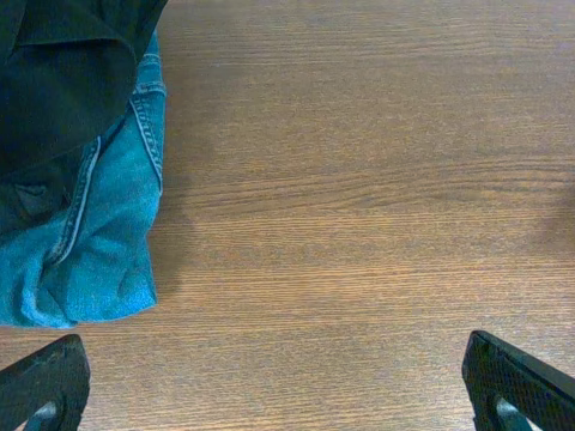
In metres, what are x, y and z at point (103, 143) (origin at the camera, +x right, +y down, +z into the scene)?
(-0.163, -0.064, 0.339)

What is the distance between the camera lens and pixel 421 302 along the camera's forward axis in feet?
1.034

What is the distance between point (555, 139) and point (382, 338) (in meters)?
0.257

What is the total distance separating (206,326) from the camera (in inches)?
12.09

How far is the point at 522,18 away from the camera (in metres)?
0.435

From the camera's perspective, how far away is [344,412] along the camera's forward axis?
0.284 meters

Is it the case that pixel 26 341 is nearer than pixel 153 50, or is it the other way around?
pixel 26 341

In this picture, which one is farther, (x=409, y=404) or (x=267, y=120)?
(x=267, y=120)

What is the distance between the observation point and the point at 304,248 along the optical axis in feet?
1.090

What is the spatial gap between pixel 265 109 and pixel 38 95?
0.668 feet

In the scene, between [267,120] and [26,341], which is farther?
[267,120]

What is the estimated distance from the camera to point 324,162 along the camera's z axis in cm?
36.5

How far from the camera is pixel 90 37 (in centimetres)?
25.0

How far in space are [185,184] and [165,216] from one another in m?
0.034

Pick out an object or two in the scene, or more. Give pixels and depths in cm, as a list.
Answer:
- black garment [16,72]: 22.9 cm

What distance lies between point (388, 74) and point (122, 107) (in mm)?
266

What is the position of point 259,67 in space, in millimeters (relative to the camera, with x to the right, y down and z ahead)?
(-30, -156, 409)

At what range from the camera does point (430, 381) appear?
293 mm
